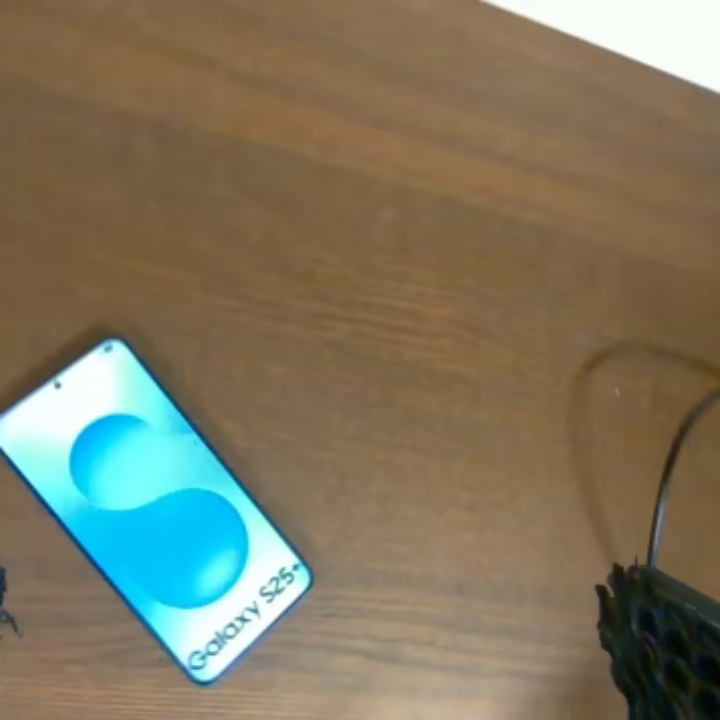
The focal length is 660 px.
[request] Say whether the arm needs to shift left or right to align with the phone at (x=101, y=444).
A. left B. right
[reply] A.
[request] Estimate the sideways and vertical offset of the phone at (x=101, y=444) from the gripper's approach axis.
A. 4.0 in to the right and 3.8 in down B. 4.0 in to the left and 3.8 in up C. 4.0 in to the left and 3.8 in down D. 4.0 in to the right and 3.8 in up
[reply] C.
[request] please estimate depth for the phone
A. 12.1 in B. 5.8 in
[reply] A.
